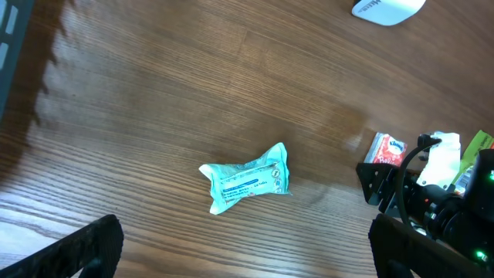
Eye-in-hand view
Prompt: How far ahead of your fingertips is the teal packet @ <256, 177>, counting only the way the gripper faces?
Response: Something like 20.9 cm.

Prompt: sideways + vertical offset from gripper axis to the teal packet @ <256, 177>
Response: Move 1.1 cm to the right and 12.2 cm down.

